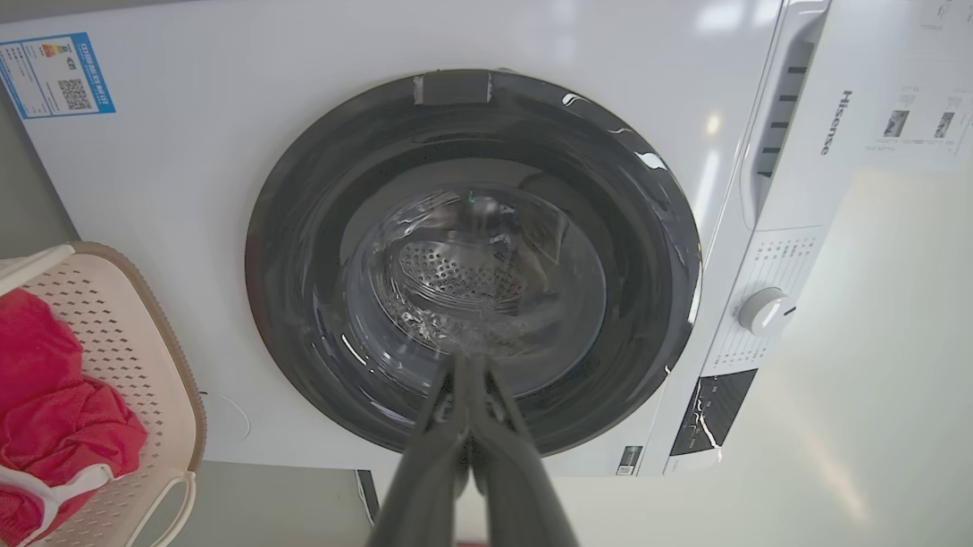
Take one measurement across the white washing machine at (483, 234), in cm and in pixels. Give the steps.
Physical span ≈ 88.1 cm
Opposite edges: (80, 234), (824, 234)
Span in pixels = 824 - 80 = 744 px
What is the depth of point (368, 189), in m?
0.460
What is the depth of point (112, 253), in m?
0.429
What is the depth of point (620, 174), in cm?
43.9
